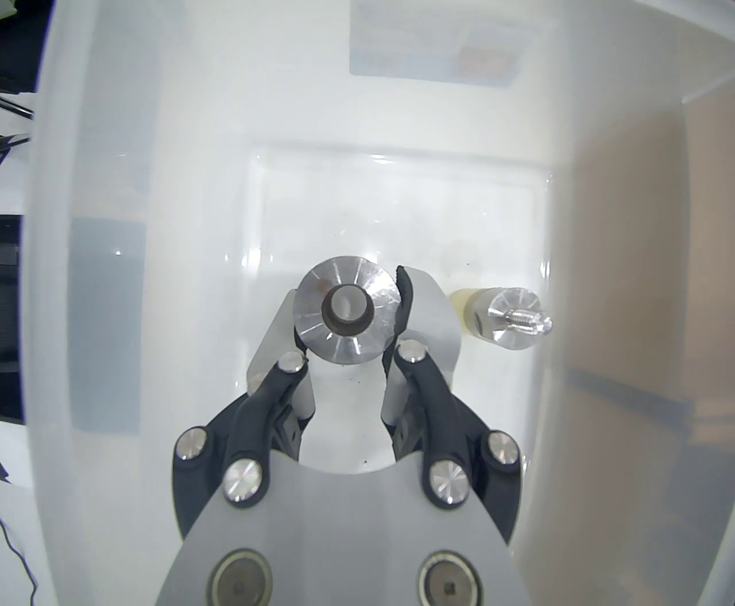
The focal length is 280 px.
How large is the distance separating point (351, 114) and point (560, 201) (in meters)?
0.123

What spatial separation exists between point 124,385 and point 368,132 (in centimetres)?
19.3

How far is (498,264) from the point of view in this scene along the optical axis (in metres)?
0.153

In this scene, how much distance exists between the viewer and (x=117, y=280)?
0.486ft

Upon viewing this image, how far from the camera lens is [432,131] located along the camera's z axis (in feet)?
0.478

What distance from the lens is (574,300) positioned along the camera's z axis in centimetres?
13.7

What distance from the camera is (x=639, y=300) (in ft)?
0.360

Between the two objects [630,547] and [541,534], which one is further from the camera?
[541,534]

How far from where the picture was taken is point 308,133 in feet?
0.474

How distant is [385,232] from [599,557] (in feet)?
0.629

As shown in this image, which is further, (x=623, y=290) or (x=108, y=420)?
(x=108, y=420)

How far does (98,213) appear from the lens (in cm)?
14.7

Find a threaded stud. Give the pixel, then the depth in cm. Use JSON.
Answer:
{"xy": [513, 321], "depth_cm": 10.2}

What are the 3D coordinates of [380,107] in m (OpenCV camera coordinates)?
(0.011, -0.099, 0.144)

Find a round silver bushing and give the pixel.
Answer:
[344,286]

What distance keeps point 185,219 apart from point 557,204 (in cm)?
20.3

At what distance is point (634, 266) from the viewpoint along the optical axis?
11.2cm

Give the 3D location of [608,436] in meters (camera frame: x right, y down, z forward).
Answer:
(0.116, 0.067, 0.120)

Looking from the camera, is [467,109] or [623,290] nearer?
[623,290]
